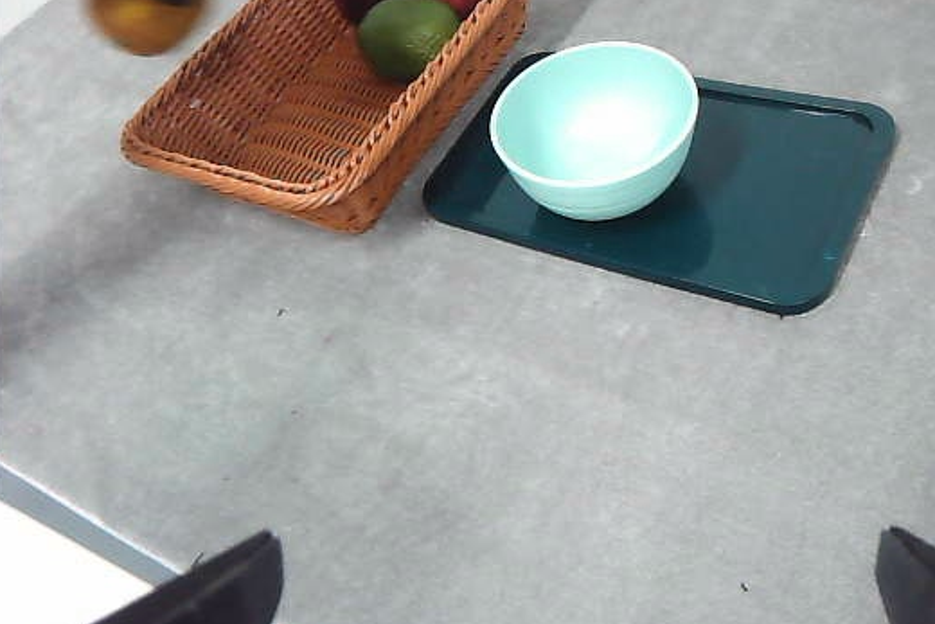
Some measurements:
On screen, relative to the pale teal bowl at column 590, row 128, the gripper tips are lower.
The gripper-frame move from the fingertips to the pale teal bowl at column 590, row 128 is 1 centimetre right, 2 centimetres up and 42 centimetres forward.
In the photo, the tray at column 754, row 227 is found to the right of the gripper.
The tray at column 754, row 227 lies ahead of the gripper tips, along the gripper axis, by 36 centimetres.
